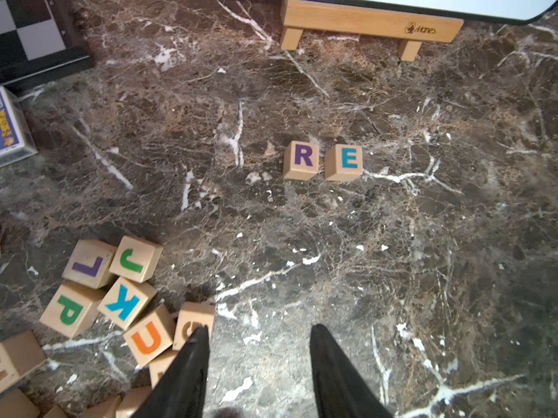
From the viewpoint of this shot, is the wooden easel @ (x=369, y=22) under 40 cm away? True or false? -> true
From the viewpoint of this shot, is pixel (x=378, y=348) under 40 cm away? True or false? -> true
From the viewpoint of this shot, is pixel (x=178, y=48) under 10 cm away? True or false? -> false
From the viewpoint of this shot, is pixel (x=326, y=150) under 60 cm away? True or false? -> true
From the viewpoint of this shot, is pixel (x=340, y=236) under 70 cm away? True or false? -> true
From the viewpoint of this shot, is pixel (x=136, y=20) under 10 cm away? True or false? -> false
